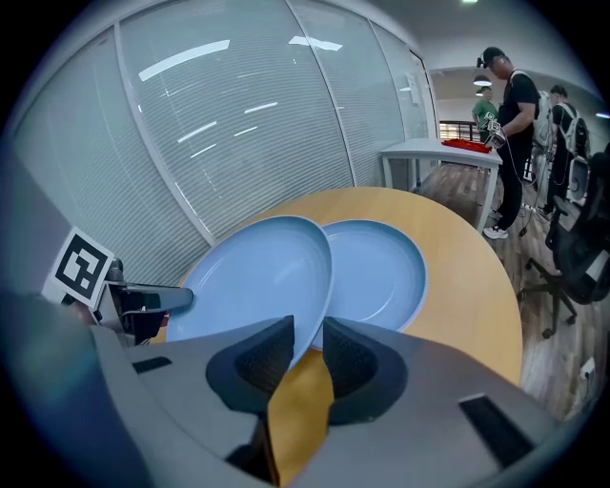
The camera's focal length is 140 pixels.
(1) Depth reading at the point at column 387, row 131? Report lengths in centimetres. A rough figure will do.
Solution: 114 centimetres
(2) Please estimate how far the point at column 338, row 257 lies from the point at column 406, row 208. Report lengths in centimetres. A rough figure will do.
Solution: 29 centimetres
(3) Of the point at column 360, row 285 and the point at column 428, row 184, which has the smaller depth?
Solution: the point at column 360, row 285
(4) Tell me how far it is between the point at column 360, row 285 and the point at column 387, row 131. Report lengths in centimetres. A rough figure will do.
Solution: 172 centimetres
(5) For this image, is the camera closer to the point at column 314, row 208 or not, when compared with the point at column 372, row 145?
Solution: yes
